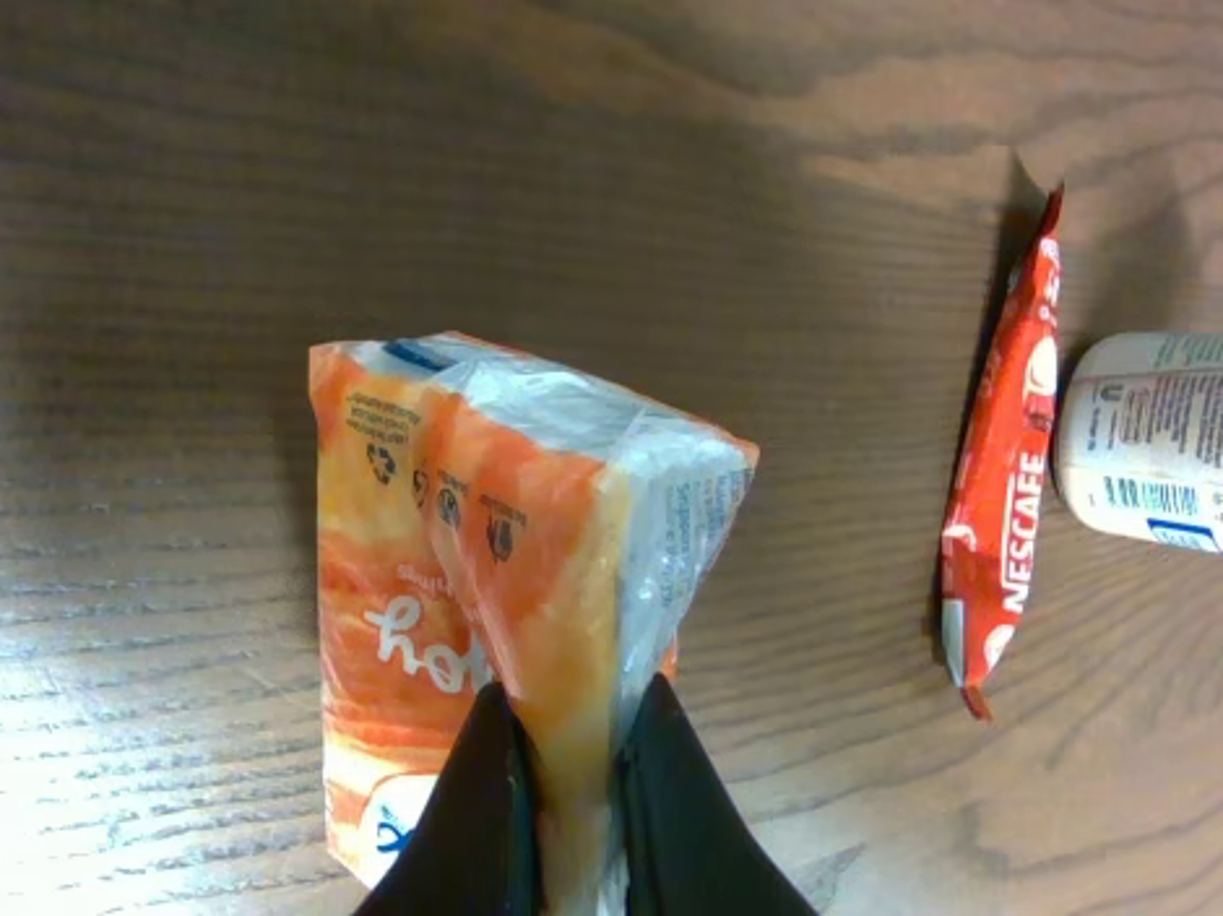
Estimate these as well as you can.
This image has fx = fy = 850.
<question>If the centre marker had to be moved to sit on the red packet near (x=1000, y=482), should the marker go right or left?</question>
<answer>right</answer>
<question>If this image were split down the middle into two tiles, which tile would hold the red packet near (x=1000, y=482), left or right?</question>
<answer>right</answer>
